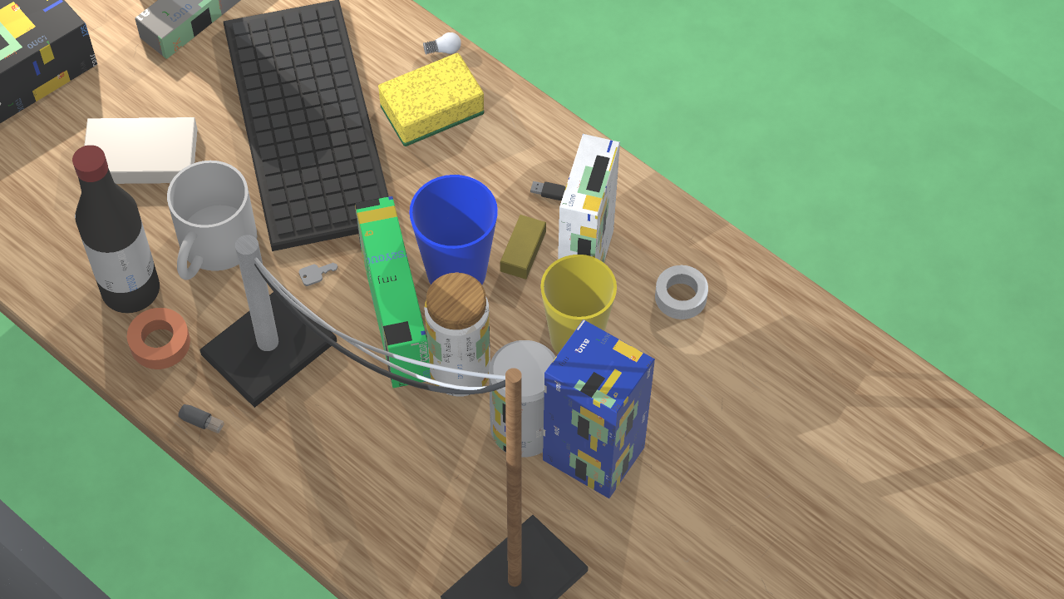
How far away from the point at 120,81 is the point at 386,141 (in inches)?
11.87

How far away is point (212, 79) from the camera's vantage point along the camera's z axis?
2.20 m

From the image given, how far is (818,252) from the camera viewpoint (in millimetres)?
2833

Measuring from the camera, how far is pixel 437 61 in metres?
2.16

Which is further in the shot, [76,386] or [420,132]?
[76,386]

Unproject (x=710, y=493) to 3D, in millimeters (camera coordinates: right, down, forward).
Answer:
(172, 187, 1946)

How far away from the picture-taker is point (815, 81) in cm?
298.5

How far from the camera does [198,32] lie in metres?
2.22

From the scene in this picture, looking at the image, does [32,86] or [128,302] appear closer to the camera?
[128,302]

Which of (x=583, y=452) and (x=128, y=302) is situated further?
(x=128, y=302)

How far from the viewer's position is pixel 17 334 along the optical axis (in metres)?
2.76

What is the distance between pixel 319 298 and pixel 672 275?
1.181 ft

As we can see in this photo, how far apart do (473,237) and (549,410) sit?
0.27 metres

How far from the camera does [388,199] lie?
2.02 meters

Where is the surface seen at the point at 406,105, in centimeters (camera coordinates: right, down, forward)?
(-13.2, -20.5, 213.2)

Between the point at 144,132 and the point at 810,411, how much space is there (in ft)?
2.47

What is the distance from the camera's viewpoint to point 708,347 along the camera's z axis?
2.03 m
